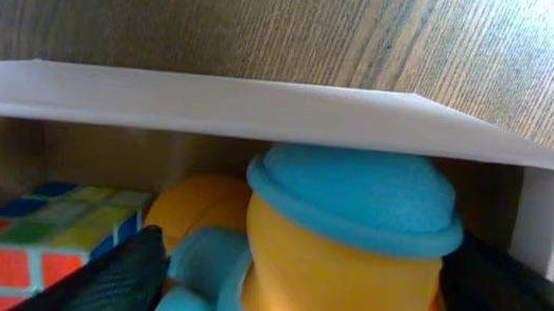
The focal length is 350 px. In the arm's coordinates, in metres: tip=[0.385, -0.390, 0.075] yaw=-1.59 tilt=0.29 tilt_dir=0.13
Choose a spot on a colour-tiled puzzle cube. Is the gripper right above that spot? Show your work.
Colour-tiled puzzle cube: at (38, 238)
Going straight down, the gripper lands at: (300, 242)
Gap right in the image ≈ -0.100 m
Gap up in the image ≈ -0.017 m
Image right, in the arm's axes = (cos(yaw), sin(yaw)) = (cos(-1.59), sin(-1.59)) = (-0.019, -1.000)
Image up, in the arm's axes = (-sin(yaw), cos(yaw)) = (1.000, -0.019)
Move = gap right × image right + gap up × image up = -0.100 × (-0.019, -1.000) + (-0.017) × (1.000, -0.019) = (-0.015, 0.100) m
Goal = tip + move = (0.385, -0.390) + (-0.015, 0.100) = (0.370, -0.290) m
Distance to move = √((-0.015)² + 0.100²) = 0.101 m
Lined up (within 0.02 m)? 0.101 ≥ 0.02, so no
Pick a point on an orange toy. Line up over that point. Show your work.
Orange toy: at (205, 201)
Going straight down, the gripper lands at: (300, 242)
Gap right in the image ≈ -0.038 m
Gap up in the image ≈ -0.005 m, ignoring height (the point only appears above the landing spot because of the viewpoint)
Image right, in the arm's axes = (cos(yaw), sin(yaw)) = (cos(-1.59), sin(-1.59)) = (-0.019, -1.000)
Image up, in the arm's axes = (-sin(yaw), cos(yaw)) = (1.000, -0.019)
Move = gap right × image right + gap up × image up = -0.038 × (-0.019, -1.000) + (-0.005) × (1.000, -0.019) = (-0.004, 0.038) m
Goal = tip + move = (0.385, -0.390) + (-0.004, 0.038) = (0.381, -0.352) m
Distance to move = √((-0.004)² + 0.038²) = 0.038 m
Lined up before moving (within 0.02 m)? 0.038 ≥ 0.02, so no
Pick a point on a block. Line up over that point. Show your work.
Block: at (7, 262)
Going straight down, the gripper lands at: (300, 242)
Gap right in the image ≈ -0.107 m
Gap up in the image ≈ -0.024 m
Image right, in the arm's axes = (cos(yaw), sin(yaw)) = (cos(-1.59), sin(-1.59)) = (-0.019, -1.000)
Image up, in the arm's axes = (-sin(yaw), cos(yaw)) = (1.000, -0.019)
Move = gap right × image right + gap up × image up = -0.107 × (-0.019, -1.000) + (-0.024) × (1.000, -0.019) = (-0.022, 0.107) m
Goal = tip + move = (0.385, -0.390) + (-0.022, 0.107) = (0.363, -0.283) m
Distance to move = √((-0.022)² + 0.107²) = 0.109 m
Lined up before moving (within 0.02 m)? 0.109 ≥ 0.02, so no
